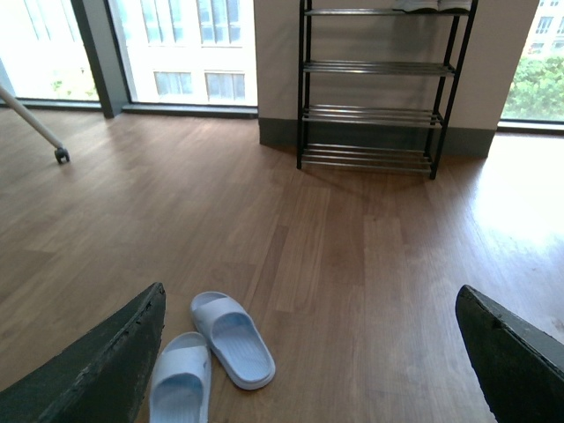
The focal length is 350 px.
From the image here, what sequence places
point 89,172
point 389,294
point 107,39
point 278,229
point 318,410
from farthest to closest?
1. point 107,39
2. point 89,172
3. point 278,229
4. point 389,294
5. point 318,410

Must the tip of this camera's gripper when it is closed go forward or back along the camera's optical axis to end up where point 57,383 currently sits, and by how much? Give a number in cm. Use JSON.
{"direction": "back", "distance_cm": 3.9}

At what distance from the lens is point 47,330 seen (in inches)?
27.78

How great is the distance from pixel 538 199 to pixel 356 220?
2.156ft

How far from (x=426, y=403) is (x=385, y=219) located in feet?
1.84

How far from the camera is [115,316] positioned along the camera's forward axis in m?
0.08

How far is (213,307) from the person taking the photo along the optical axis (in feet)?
2.30

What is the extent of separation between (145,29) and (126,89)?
33.4cm

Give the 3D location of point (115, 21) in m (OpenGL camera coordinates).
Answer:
(-0.841, 0.976, -1.746)

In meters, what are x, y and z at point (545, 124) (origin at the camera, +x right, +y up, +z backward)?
(1.231, 0.427, -1.628)

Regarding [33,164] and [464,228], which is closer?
[464,228]

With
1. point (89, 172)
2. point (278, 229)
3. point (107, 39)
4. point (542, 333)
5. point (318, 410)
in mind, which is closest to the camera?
point (542, 333)

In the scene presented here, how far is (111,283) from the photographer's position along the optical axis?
2.677ft

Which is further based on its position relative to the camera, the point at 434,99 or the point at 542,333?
the point at 434,99

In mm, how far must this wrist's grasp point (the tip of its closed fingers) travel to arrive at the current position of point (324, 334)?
641

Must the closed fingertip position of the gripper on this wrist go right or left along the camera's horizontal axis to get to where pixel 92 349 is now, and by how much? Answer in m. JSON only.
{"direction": "left", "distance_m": 0.046}

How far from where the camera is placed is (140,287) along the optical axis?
803 millimetres

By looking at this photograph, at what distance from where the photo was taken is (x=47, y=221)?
1026 mm

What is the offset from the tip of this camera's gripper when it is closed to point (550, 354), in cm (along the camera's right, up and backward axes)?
(4.7, -0.6, 3.0)

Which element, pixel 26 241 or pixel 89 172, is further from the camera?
pixel 89 172

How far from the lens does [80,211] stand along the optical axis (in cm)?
107.0

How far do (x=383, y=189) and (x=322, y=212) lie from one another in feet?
0.91

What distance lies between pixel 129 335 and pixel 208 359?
0.61 metres

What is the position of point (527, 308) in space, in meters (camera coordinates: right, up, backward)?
(0.526, -0.200, -0.745)

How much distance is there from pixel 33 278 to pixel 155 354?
0.93 m

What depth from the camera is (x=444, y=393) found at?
0.59 metres

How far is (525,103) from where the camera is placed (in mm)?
1598
